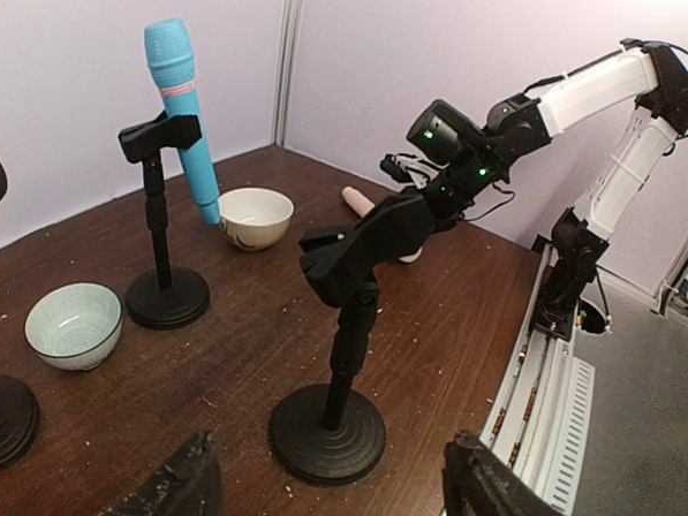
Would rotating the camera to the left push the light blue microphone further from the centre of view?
no
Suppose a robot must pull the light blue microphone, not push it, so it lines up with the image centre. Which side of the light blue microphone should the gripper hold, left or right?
right
